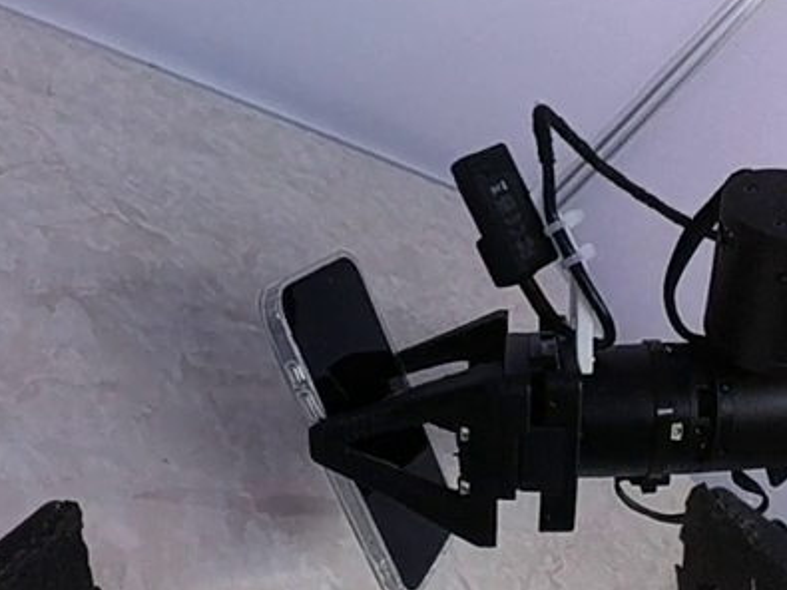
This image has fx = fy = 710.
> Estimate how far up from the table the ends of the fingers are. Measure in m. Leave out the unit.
0.216
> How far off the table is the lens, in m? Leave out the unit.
0.286
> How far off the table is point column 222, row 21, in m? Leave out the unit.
0.054
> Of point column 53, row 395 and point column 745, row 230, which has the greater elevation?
point column 745, row 230
